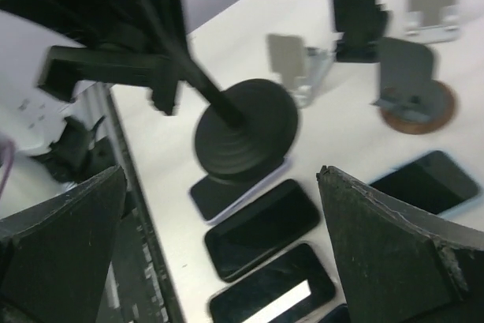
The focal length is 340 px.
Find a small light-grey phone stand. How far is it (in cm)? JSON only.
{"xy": [432, 9], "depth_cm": 48.9}
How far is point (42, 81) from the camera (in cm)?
17.9
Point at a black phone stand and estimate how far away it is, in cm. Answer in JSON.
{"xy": [360, 15], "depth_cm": 49.9}
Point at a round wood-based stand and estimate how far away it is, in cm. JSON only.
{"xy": [407, 127], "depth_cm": 43.6}
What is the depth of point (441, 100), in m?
0.433
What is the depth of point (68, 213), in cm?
9.5
